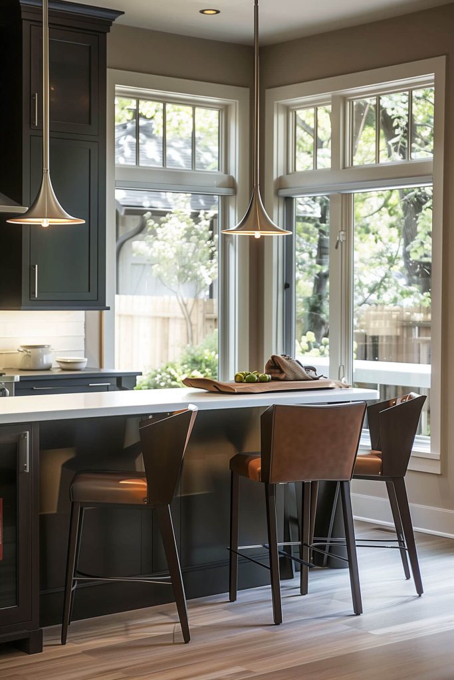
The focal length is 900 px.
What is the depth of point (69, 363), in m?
5.605
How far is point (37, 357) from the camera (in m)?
5.559
